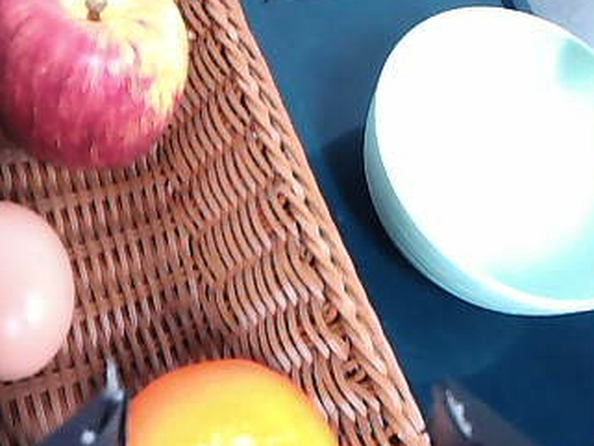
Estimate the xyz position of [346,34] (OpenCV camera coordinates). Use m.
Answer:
(0.025, -0.093, 0.414)

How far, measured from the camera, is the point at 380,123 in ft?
1.069

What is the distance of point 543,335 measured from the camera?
381 millimetres

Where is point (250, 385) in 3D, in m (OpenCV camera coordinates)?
(-0.014, 0.050, 0.260)

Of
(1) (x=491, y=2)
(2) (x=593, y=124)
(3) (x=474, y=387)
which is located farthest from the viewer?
(1) (x=491, y=2)

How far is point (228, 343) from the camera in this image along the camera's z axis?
1.047 ft

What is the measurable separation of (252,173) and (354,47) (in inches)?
5.15

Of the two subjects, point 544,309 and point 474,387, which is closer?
point 544,309

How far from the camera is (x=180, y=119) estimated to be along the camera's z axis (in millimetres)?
338

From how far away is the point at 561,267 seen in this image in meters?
0.368

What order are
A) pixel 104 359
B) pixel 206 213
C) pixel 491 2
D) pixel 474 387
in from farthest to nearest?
pixel 491 2, pixel 474 387, pixel 206 213, pixel 104 359

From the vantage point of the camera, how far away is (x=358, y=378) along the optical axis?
0.284 m

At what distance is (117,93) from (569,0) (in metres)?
0.302

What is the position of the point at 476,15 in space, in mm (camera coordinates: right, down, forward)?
(78, -91, 367)

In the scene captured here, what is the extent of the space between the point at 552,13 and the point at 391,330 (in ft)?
0.730

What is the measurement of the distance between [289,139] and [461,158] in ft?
0.393

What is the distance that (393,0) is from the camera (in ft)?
1.416

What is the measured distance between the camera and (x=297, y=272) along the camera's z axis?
29.9 centimetres

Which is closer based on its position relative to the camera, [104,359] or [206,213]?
[104,359]

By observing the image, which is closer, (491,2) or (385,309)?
(385,309)

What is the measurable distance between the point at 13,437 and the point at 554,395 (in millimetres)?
224

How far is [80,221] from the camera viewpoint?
1.062 ft

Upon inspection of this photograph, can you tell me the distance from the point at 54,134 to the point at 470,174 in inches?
7.78
